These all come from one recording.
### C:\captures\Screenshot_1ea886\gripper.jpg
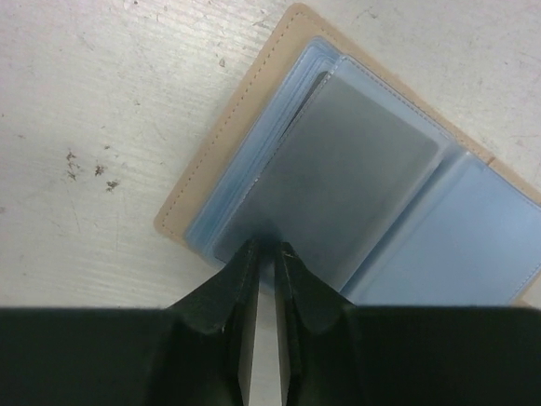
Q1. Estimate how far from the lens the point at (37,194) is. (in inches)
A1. 5.8

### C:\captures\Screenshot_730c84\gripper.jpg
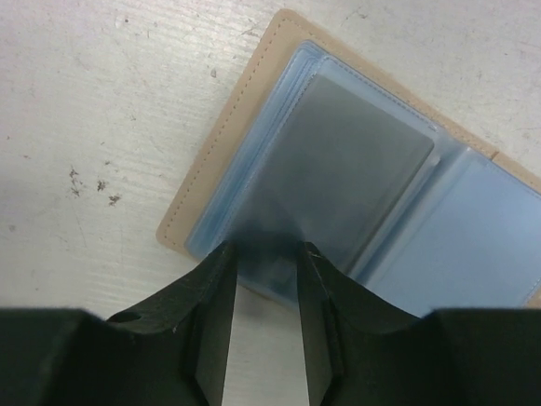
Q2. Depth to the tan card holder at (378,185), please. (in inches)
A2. 5.6

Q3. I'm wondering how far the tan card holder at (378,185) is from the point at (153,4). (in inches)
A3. 4.3

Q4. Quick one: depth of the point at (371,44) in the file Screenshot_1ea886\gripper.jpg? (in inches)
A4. 5.5

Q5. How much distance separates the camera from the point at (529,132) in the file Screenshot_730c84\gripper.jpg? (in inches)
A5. 5.8

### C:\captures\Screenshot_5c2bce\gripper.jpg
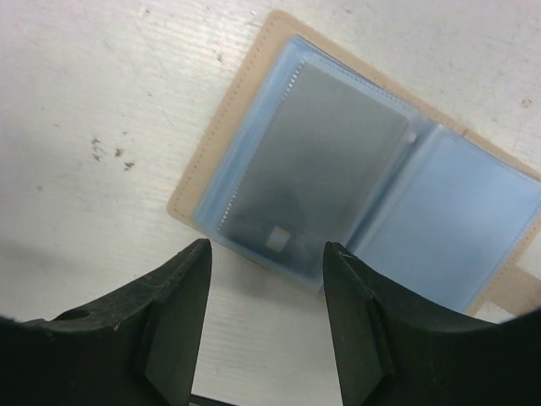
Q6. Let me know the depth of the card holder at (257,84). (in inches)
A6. 6.5

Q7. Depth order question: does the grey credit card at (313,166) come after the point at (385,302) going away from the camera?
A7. Yes.

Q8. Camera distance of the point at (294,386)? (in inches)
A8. 7.8

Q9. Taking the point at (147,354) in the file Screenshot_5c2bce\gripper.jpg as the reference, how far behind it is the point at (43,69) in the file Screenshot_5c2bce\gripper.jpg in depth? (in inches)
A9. 3.7

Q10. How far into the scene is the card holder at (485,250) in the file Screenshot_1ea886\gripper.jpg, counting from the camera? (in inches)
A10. 6.1

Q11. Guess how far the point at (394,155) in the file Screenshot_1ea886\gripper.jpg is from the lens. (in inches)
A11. 5.7

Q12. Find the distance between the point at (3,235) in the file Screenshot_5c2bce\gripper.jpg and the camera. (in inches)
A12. 7.2

